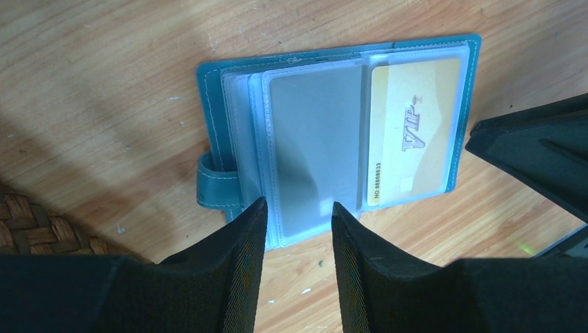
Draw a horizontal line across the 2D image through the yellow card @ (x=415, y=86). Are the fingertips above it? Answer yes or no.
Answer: No.
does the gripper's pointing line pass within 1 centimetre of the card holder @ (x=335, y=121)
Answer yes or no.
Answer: No
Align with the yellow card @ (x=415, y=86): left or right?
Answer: Right.
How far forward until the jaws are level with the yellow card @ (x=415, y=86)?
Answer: 5.9 centimetres or so.
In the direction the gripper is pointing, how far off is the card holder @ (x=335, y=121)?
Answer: 3.2 centimetres from the fingertips.
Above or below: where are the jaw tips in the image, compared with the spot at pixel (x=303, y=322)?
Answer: In the image, the jaw tips are above the spot at pixel (x=303, y=322).
